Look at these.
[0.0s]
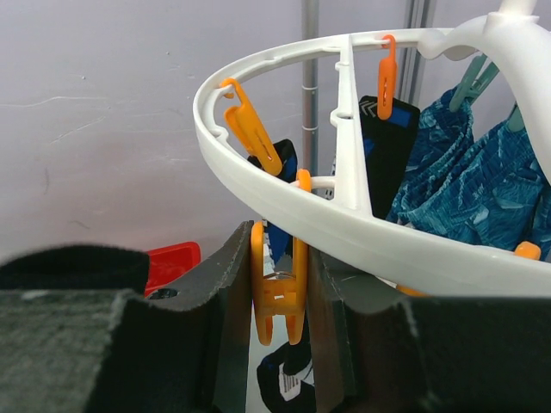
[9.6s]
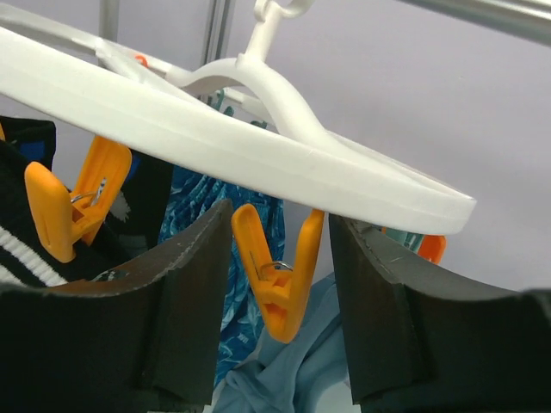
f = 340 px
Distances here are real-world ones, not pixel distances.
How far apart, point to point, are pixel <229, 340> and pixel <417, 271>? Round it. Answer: 42 centimetres
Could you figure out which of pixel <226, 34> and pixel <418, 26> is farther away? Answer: Pixel <226, 34>
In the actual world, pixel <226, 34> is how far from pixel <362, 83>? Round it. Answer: 26 centimetres
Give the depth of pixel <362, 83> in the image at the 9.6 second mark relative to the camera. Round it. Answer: 37 centimetres
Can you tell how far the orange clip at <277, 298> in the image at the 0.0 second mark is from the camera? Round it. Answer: 13 centimetres
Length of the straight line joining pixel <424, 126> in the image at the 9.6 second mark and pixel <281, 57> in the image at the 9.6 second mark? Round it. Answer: 20 centimetres
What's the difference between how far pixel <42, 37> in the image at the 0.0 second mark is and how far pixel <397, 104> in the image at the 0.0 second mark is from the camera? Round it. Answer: 19 centimetres
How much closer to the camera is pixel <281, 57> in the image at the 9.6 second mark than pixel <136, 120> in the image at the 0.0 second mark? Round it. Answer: 7 centimetres
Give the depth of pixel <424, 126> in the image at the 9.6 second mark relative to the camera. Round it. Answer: 34 centimetres
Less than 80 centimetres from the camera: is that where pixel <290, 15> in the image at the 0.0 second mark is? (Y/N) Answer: Y
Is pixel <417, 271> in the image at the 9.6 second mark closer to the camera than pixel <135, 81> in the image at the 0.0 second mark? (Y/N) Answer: Y
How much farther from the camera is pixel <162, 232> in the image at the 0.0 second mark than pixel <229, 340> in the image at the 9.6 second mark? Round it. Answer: 17 centimetres
